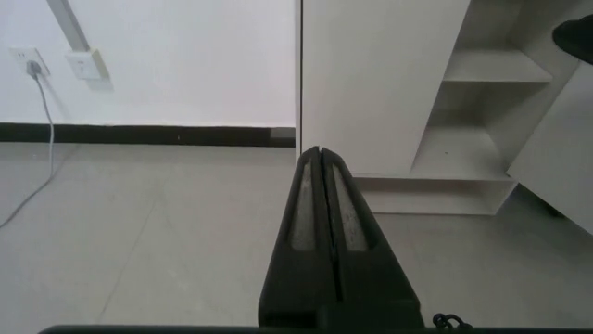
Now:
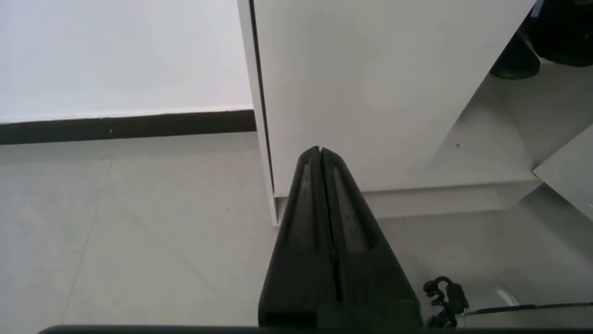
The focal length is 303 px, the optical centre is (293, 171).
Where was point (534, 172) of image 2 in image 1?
[507, 172]
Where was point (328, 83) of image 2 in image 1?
[343, 78]
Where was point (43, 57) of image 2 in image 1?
[149, 78]
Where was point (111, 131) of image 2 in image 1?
[180, 137]
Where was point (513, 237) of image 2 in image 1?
[500, 233]
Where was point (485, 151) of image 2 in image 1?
[467, 155]
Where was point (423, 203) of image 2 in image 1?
[422, 201]
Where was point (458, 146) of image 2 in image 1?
[445, 151]
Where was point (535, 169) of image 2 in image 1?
[507, 170]
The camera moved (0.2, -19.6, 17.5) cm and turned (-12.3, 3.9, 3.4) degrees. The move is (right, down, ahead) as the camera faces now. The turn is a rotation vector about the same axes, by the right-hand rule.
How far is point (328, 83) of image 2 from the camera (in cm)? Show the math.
Match in image 1: (343, 78)
Lens distortion: small
Without the rotation = (343, 78) rotated by (12.3, -3.9, -3.4) degrees = (318, -1)
Parallax in y = -1 - 83 = -84 px
Pixels from centre = -1 - 171 = -172 px
Depth = (focal length · move down - pixels from centre · move ahead) / parallax = (303 · (-19.6) - (-172) · 17.5) / (-84) = (-5938.8 - (-3010)) / (-84) = -2928.8 / (-84) = 34.9 cm
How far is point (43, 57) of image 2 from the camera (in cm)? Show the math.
Match in image 1: (149, 78)
Lens distortion: small
Without the rotation = (149, 78) rotated by (12.3, -3.9, -3.4) degrees = (99, 6)
Parallax in x = 99 - 43 = 56 px
Pixels from centre = 99 - 293 = -194 px
Depth = (focal length · move right - pixels from centre · move ahead) / parallax = (303 · 0.2 - (-194) · 17.5) / 56 = (60.6 - (-3395)) / 56 = 3455.6 / 56 = 61.7 cm
